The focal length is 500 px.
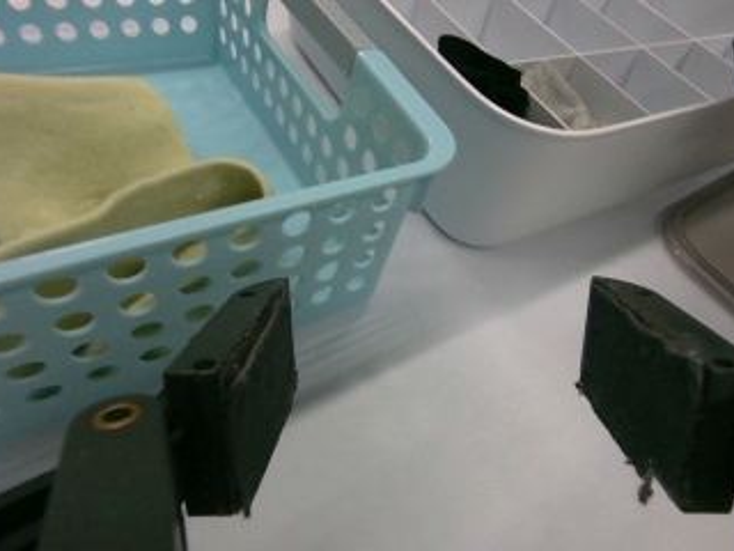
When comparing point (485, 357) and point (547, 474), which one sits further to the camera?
point (485, 357)

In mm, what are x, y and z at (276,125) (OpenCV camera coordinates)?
(-45, -76, 255)

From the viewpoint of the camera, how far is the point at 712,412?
0.063 meters

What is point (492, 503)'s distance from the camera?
17.4 cm

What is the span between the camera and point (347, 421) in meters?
0.184

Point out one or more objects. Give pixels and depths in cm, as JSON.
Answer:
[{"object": "blue basket", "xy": [262, 219], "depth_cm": 12.8}]

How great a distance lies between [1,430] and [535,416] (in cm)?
18.3

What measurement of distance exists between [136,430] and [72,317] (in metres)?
0.083

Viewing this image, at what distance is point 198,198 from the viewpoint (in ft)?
0.471

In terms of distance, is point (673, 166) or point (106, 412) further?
point (673, 166)

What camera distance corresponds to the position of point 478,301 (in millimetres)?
230

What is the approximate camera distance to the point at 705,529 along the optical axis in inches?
7.12

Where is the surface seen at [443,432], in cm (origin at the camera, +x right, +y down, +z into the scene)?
(2.9, 6.0, 18.7)

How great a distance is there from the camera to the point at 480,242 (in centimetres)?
24.3

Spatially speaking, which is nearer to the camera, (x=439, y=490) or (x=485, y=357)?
(x=439, y=490)

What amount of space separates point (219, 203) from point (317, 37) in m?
0.097

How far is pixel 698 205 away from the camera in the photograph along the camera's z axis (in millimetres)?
297

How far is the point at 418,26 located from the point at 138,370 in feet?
0.814
